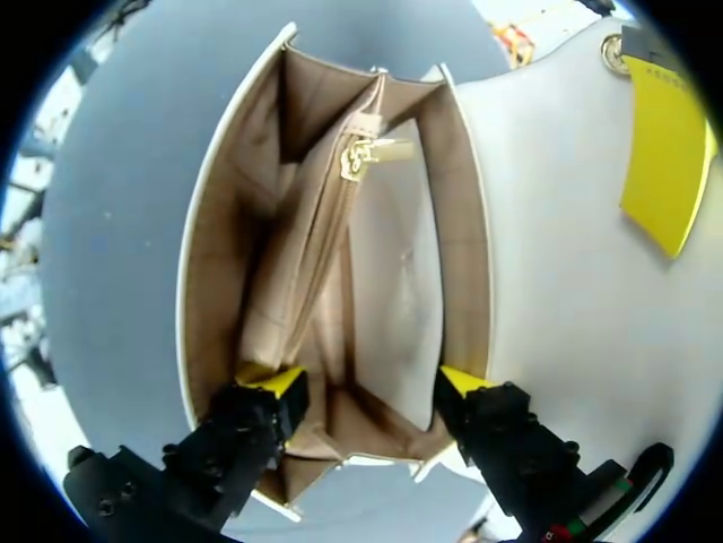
lens-to-point (180, 179) distance ... 121 millimetres
point (175, 187) → point (179, 255) length ... 51 millimetres
3D dist point (180, 179) to point (197, 145) ... 29 millimetres
